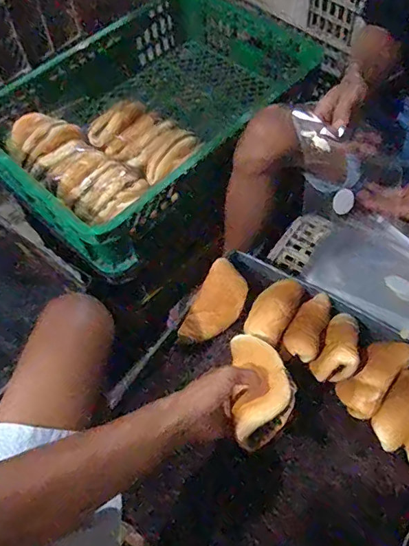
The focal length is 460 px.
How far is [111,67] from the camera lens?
1.04 metres

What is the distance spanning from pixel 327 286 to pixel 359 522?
35.1 centimetres

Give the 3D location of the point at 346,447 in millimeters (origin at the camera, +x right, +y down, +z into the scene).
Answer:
(194, 238, 625)

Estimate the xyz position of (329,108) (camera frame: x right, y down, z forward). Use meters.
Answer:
(0.176, -0.230, 0.632)

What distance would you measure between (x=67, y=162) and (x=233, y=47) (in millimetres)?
534

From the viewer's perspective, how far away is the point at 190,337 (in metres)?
0.74

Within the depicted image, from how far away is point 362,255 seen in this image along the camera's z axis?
2.518ft

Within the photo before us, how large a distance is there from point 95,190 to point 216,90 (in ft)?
1.52

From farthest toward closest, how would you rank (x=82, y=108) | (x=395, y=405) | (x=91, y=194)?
(x=82, y=108) → (x=91, y=194) → (x=395, y=405)

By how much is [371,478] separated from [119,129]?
772 mm

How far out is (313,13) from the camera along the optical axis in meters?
1.13

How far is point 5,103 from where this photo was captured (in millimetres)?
927

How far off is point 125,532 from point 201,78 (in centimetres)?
98.1

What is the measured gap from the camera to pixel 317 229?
2.985 feet

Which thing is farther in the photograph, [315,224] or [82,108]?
[82,108]

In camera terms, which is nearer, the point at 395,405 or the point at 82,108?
the point at 395,405

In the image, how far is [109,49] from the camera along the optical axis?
3.365 feet

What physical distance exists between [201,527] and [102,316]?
11.83 inches

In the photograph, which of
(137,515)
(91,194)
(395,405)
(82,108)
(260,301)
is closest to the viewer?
(137,515)

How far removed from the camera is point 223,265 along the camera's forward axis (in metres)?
0.76

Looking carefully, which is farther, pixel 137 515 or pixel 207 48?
pixel 207 48

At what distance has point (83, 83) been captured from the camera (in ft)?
3.31

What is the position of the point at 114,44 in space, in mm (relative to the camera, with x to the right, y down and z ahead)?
(-204, -519, 1027)
